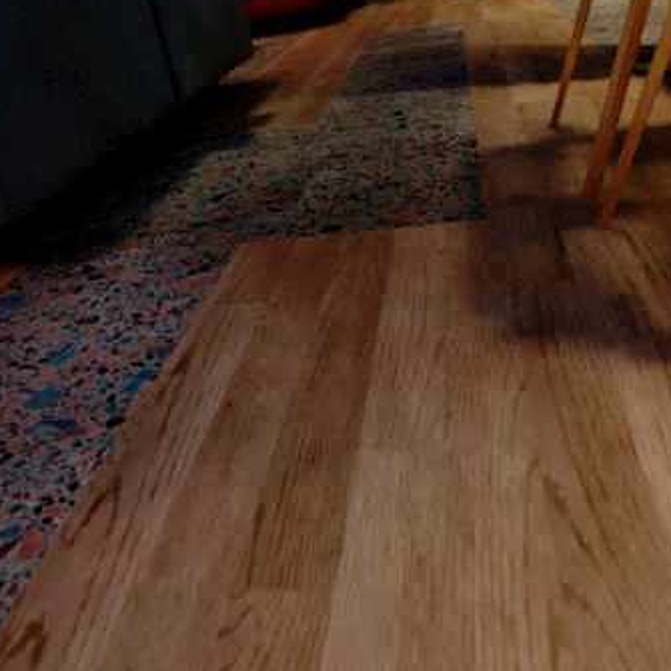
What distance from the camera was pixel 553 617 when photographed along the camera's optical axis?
509mm

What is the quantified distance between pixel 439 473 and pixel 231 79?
3098 mm

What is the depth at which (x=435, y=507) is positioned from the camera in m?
0.64

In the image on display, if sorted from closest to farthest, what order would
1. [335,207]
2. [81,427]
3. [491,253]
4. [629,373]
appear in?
1. [629,373]
2. [81,427]
3. [491,253]
4. [335,207]

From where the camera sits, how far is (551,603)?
0.52m

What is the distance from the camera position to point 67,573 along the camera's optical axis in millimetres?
630

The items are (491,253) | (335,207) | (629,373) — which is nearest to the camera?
(629,373)

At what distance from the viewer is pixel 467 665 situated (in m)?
0.48

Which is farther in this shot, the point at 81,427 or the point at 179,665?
the point at 81,427

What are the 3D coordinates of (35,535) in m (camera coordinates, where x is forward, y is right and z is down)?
(0.69, -0.33, 0.23)

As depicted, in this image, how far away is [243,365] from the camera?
943 mm

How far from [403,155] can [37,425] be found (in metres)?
1.21

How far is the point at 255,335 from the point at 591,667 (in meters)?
0.69

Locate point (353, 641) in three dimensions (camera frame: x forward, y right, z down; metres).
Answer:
(0.51, 0.02, 0.26)

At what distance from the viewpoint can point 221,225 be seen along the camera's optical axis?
1500 millimetres

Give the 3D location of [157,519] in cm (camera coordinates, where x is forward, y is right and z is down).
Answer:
(68, -20, 21)

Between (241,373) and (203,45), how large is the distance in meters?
1.96

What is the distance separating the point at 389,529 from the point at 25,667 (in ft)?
1.18

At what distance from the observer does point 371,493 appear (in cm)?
67

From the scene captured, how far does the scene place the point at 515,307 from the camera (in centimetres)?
97

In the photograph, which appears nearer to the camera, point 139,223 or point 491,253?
point 491,253

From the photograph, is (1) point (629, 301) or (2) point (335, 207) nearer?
(1) point (629, 301)

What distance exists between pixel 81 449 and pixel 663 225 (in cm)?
101
